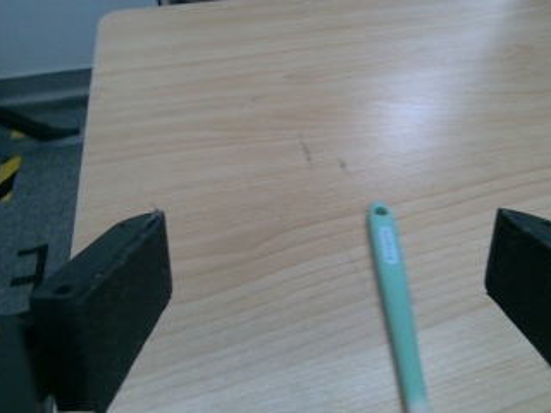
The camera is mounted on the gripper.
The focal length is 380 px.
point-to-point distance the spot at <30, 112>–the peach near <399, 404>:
No peach visible.
